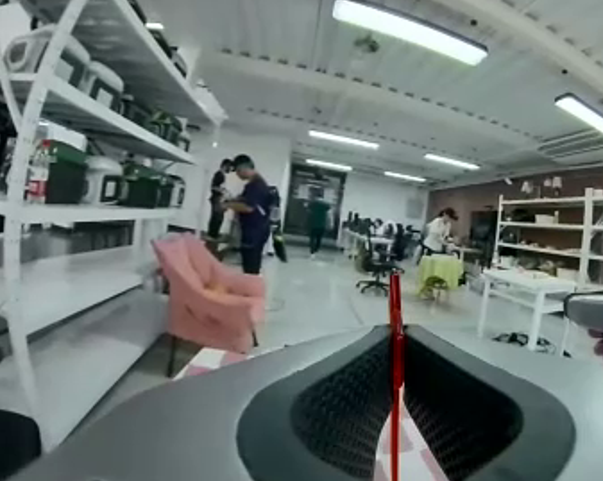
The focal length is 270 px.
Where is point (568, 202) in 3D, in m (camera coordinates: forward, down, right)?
(2.875, -0.442, 4.124)

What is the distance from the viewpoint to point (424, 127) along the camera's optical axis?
4.07 metres

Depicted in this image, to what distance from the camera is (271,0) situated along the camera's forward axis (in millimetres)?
1986

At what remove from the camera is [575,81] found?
150.3 centimetres

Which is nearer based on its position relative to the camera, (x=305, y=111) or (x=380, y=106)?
(x=380, y=106)

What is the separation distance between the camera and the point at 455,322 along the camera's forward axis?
3.02 m

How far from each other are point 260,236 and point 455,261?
106.59 inches

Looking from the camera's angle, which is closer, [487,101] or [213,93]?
[487,101]

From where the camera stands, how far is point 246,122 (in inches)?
215.47

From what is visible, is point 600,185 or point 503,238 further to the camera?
point 503,238

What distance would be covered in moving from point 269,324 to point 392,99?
315.2 centimetres

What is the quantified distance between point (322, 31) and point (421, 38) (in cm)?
123.3

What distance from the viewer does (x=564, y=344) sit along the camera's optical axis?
1.81 meters

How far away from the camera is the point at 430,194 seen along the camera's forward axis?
5409 millimetres

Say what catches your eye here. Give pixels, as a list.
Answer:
- thin red shaft (398, 362)

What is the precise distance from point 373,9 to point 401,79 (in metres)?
1.67

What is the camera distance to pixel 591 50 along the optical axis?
104.3cm

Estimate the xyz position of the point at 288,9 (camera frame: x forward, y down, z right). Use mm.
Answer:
(2060, -2106, -275)
